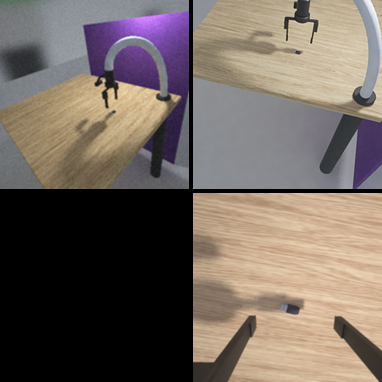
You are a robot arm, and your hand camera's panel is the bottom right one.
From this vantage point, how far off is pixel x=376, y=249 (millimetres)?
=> 176 millimetres
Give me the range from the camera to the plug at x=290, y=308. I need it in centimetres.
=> 18.3 centimetres
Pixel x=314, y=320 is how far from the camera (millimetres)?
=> 197 millimetres
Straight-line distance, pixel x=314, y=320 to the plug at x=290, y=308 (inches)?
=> 2.2 inches
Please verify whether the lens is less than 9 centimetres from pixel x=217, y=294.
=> no
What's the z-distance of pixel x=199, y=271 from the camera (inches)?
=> 6.8 inches
